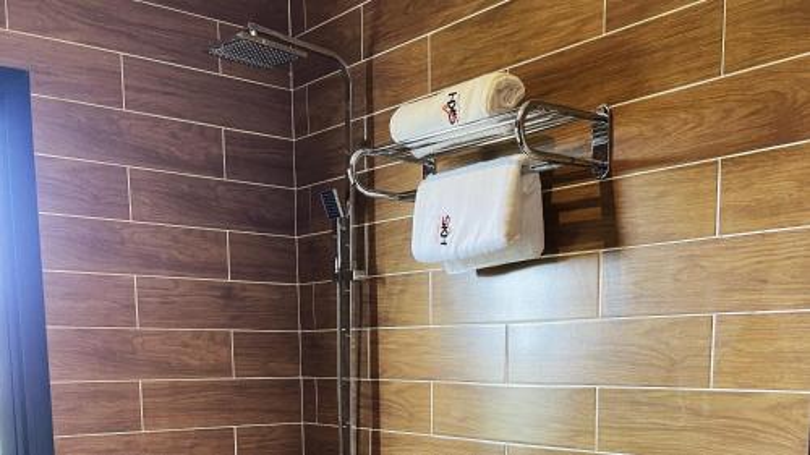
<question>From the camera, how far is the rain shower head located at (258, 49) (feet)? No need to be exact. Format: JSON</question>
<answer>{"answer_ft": 9}</answer>
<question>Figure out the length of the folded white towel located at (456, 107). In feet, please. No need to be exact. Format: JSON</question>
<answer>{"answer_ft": 1}</answer>
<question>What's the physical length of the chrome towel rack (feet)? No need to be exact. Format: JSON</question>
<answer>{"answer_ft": 2}</answer>
